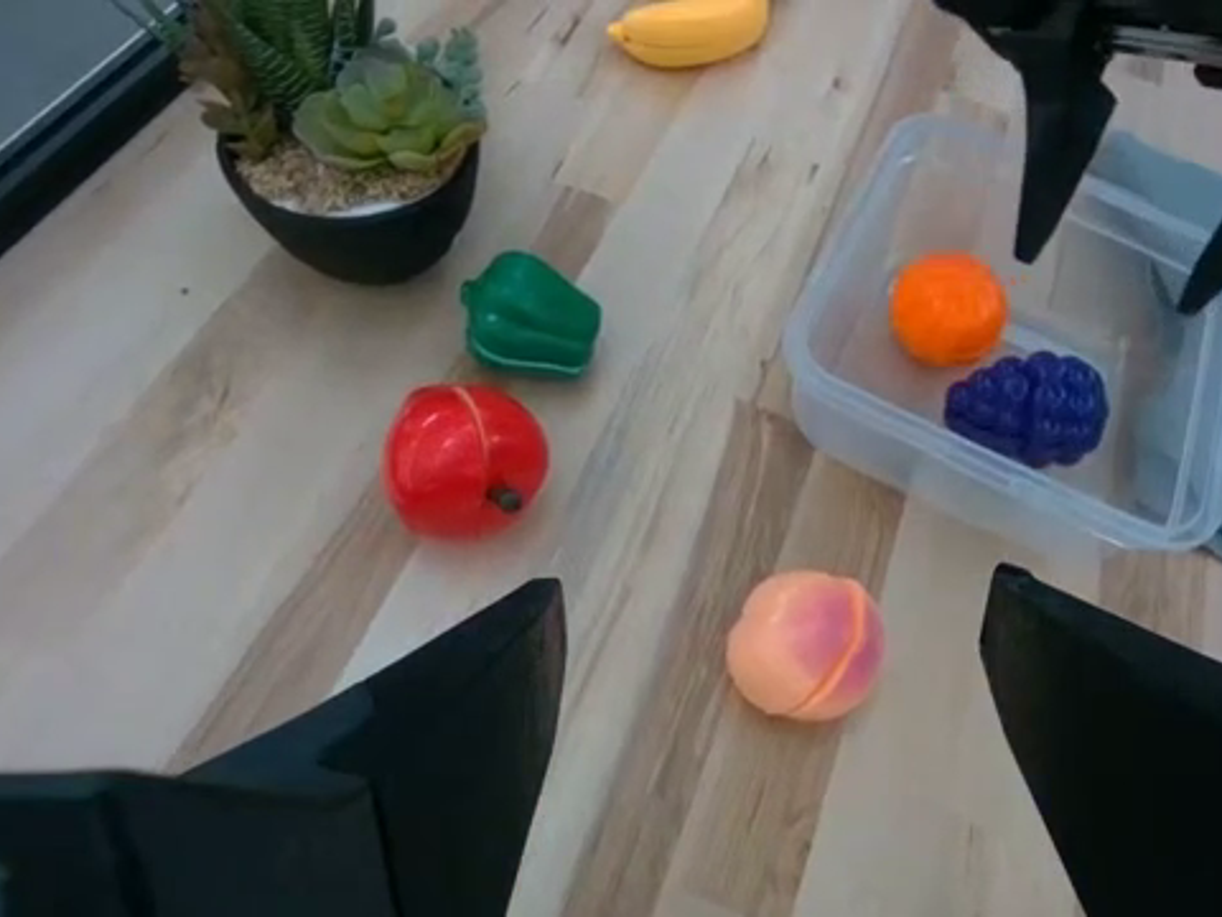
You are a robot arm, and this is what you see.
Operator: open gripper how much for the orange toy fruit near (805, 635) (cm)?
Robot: Probably around 5.3 cm.
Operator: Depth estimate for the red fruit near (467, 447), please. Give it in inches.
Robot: It's roughly 11.2 in from the lens.
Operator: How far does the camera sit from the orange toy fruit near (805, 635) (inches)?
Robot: About 10.9 in.
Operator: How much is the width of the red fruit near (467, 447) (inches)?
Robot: Looks like 2.2 in.
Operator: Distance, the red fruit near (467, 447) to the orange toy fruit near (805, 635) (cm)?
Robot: Estimated: 13.2 cm.
